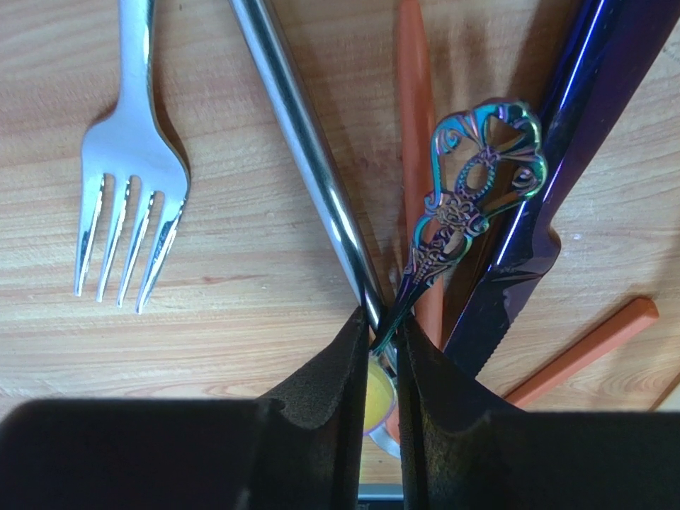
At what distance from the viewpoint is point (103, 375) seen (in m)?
0.211

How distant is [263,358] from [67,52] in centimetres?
12.3

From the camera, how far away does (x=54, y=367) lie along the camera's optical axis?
208 millimetres

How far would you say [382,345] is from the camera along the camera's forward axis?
13.3 centimetres

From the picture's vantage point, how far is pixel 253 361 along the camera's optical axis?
0.186 meters

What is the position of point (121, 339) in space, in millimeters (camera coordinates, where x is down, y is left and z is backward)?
(32, 82, -181)

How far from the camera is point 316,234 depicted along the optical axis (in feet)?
0.402

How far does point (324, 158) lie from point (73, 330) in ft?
0.440

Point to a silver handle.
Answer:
(293, 127)

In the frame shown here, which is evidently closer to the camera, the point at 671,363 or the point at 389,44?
the point at 389,44

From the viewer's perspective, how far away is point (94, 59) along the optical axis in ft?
0.297

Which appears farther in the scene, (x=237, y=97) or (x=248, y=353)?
(x=248, y=353)

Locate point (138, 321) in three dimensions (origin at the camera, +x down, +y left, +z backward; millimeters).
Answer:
(23, 71, -169)

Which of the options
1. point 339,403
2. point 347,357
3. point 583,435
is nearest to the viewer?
point 583,435

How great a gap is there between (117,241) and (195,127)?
52 mm

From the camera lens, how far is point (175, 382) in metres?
0.210

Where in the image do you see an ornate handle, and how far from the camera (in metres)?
(469, 192), 0.099 metres

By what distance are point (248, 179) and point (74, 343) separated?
0.125 m

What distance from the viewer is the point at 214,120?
9.8 centimetres

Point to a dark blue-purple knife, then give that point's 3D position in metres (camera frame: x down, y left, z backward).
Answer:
(564,180), at (-0.016, -0.049, -0.096)

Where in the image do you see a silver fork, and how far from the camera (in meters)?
[133, 159], 0.108 meters
